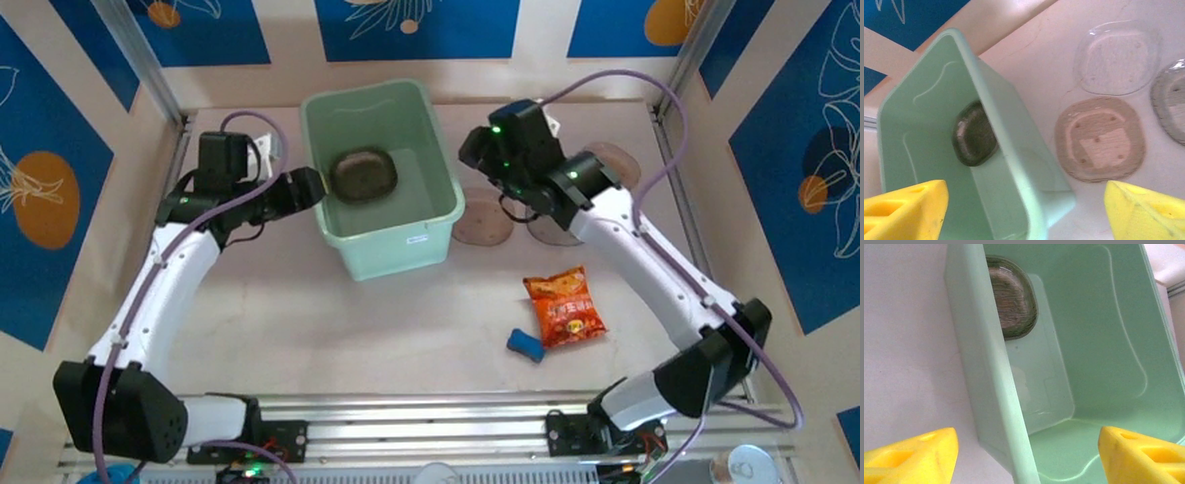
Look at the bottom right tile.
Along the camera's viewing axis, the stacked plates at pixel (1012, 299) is 14.2 inches out.
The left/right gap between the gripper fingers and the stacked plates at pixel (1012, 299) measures 1.1 inches left.
